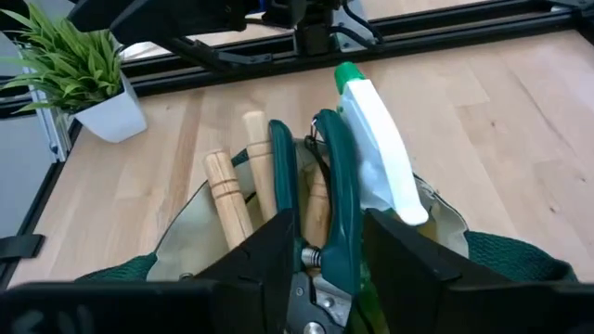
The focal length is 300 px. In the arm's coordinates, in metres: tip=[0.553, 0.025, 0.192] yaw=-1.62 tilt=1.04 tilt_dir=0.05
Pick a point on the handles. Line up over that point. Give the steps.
Handles: pixel (345, 243)
Spot straight below the gripper: (336, 267)
Error right in the image ≈ 0.006 m
Error up in the image ≈ 0.009 m
Image right, in the arm's axes = (cos(yaw), sin(yaw)) = (cos(-1.62), sin(-1.62)) = (-0.049, -0.999)
Image up, in the arm's axes = (-sin(yaw), cos(yaw)) = (0.999, -0.049)
Move = error right × image right + error up × image up = 0.006 × (-0.049, -0.999) + 0.009 × (0.999, -0.049) = (0.009, -0.006) m
New position = tip + move = (0.553, 0.025) + (0.009, -0.006) = (0.562, 0.019) m
Distance to move = √(0.009² + (-0.006)²) = 0.011 m
Lined up already (within 0.02 m)? 0.011 < 0.02, so yes
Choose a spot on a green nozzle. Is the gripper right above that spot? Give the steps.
Green nozzle: pixel (347, 73)
Spot straight below the gripper: (336, 267)
Error right in the image ≈ 0.016 m
Error up in the image ≈ 0.085 m
Image right, in the arm's axes = (cos(yaw), sin(yaw)) = (cos(-1.62), sin(-1.62)) = (-0.049, -0.999)
Image up, in the arm's axes = (-sin(yaw), cos(yaw)) = (0.999, -0.049)
Move = error right × image right + error up × image up = 0.016 × (-0.049, -0.999) + 0.085 × (0.999, -0.049) = (0.084, -0.020) m
New position = tip + move = (0.553, 0.025) + (0.084, -0.020) = (0.637, 0.005) m
Distance to move = √(0.084² + (-0.020)²) = 0.086 m
Lined up (within 0.02 m)? 0.086 ≥ 0.02, so no
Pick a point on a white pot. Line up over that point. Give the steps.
White pot: pixel (109, 117)
Spot straight below the gripper: (336, 267)
Error right in the image ≈ -0.269 m
Error up in the image ≈ 0.228 m
Image right, in the arm's axes = (cos(yaw), sin(yaw)) = (cos(-1.62), sin(-1.62)) = (-0.049, -0.999)
Image up, in the arm's axes = (-sin(yaw), cos(yaw)) = (0.999, -0.049)
Move = error right × image right + error up × image up = -0.269 × (-0.049, -0.999) + 0.228 × (0.999, -0.049) = (0.241, 0.258) m
New position = tip + move = (0.553, 0.025) + (0.241, 0.258) = (0.794, 0.283) m
Distance to move = √(0.241² + 0.258²) = 0.353 m
Lined up already (within 0.02 m)? 0.353 ≥ 0.02, so no
